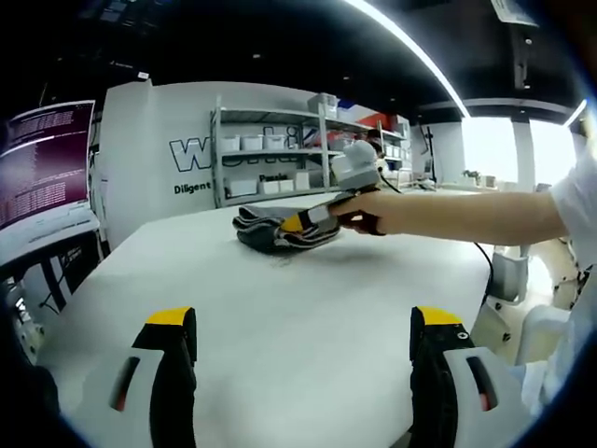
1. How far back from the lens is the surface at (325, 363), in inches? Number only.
5
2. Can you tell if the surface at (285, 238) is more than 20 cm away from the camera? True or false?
True.
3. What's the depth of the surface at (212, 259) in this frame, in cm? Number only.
35
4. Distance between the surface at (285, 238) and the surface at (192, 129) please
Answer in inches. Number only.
110
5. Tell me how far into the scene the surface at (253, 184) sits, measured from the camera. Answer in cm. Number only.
261
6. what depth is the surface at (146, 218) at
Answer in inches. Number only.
80
